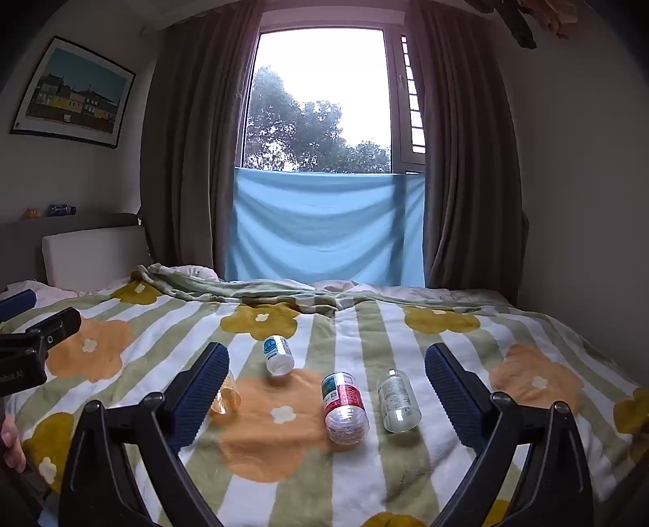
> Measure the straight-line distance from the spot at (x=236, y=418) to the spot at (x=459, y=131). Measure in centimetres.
About 139.1 cm
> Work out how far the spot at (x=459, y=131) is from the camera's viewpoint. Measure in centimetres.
About 94.3 cm
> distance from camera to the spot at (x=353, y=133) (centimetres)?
About 123.8 cm
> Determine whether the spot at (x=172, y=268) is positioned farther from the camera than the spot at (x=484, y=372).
Yes
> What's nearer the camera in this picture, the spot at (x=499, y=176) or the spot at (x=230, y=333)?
The spot at (x=230, y=333)
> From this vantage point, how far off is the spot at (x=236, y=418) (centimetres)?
About 36.1 cm
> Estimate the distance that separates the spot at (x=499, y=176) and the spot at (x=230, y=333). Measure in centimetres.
About 140.0 cm
